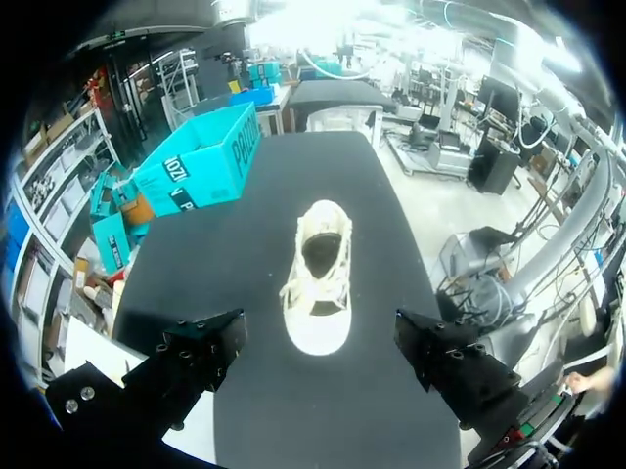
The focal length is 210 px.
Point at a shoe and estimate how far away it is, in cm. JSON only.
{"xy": [316, 292], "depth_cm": 25.0}
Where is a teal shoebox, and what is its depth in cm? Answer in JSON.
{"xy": [199, 168], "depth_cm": 38.5}
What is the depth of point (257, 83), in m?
1.419
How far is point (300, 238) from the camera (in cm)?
28.5
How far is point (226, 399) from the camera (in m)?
0.218
